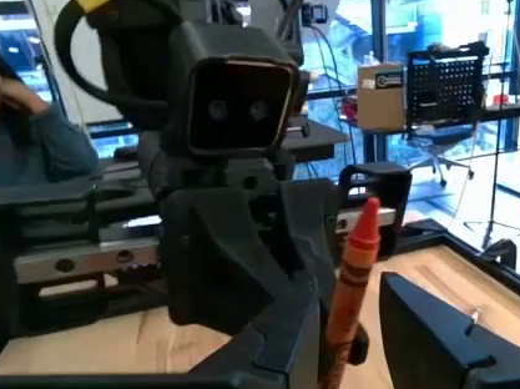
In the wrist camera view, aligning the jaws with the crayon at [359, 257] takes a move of 0 millimeters right and 11 millimeters up.
